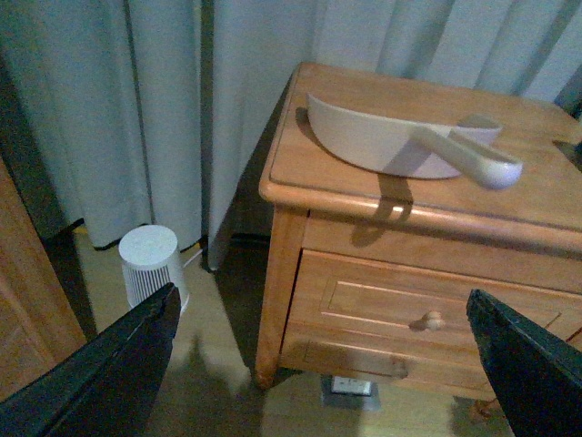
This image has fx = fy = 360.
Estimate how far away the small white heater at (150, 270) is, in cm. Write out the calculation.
Actual size: about 11.0 cm
Edge pixels: (124, 276), (183, 265)
Size in pixels = sqrt((183 - 124)^2 + (276 - 265)^2) = 60 px
Depth = focal length * actual size / size in pixels = 360 * 11.0 / 60 = 66.0 cm
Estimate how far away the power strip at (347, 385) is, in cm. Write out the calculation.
Actual size: about 7.8 cm
Edge pixels: (331, 384), (371, 388)
Size in pixels = sqrt((371 - 331)^2 + (388 - 384)^2) = 40 px
Depth = focal length * actual size / size in pixels = 360 * 7.8 / 40 = 70.2 cm
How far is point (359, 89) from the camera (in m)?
0.582
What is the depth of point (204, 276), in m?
0.892
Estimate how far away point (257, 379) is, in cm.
66.1
